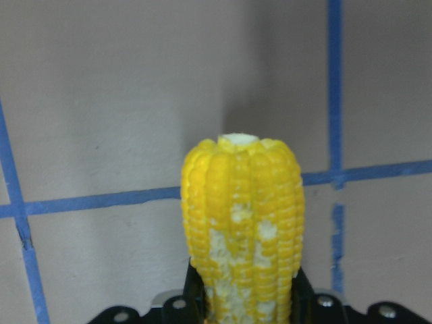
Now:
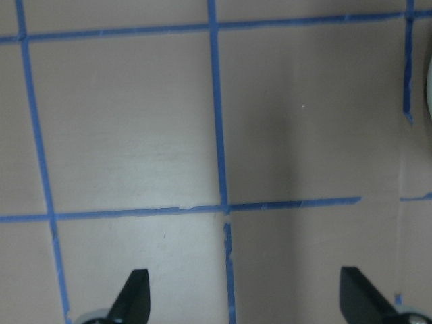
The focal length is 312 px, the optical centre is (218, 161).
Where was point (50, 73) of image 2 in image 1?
out of view
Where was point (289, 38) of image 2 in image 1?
out of view
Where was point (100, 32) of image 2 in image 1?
out of view
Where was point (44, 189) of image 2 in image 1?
out of view
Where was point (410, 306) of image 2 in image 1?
out of view
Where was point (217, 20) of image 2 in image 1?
out of view
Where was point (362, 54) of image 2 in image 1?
out of view
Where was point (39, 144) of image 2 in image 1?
out of view
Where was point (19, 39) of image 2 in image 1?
out of view
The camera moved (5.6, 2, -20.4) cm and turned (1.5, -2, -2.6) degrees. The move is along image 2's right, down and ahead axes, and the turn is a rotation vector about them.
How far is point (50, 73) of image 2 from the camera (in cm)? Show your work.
In image 1: out of view, so can't triangulate
Depth ≈ 43.1 cm
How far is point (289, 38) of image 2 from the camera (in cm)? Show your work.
In image 1: out of view, so can't triangulate
Depth ≈ 42.2 cm
